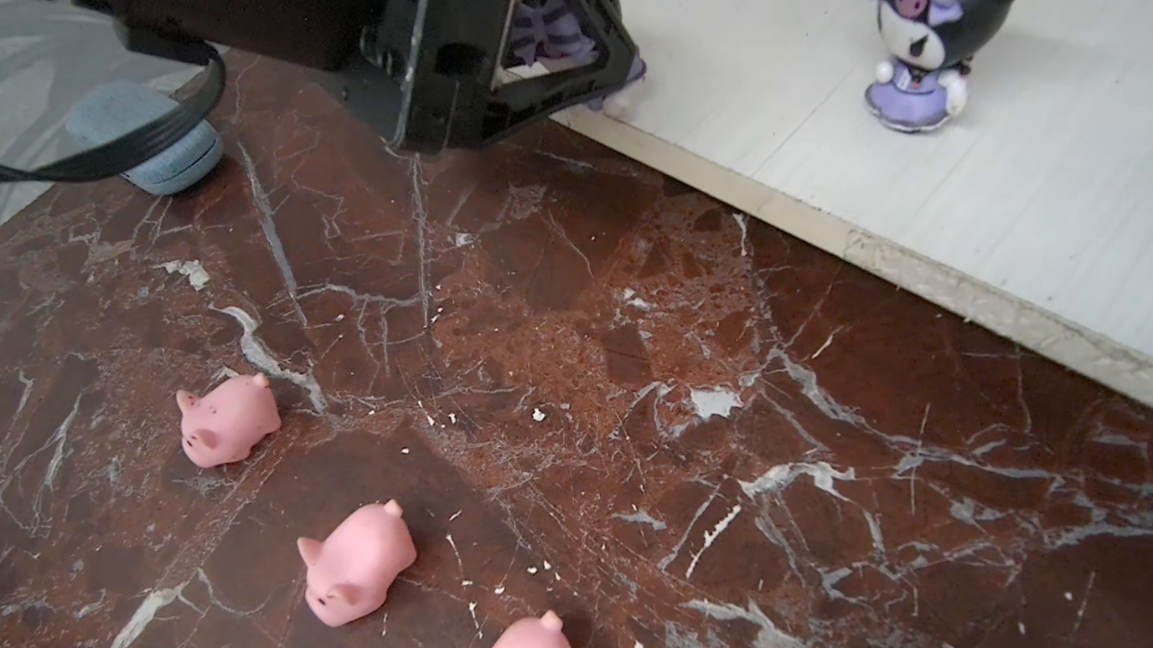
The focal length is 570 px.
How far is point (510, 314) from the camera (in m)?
0.291
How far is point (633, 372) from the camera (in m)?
0.259
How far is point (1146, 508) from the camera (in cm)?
19.0
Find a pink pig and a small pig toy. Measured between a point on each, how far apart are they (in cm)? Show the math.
Pink pig: pixel (230, 419), depth ≈ 26.8 cm
Small pig toy: pixel (353, 563), depth ≈ 21.7 cm
Offset across the image ≈ 9.4 cm
Depth offset = 26.8 - 21.7 = 5.1 cm
Total distance = sqrt(offset across the image^2 + depth offset^2) = sqrt(9.4^2 + 5.1^2) = 10.7 cm
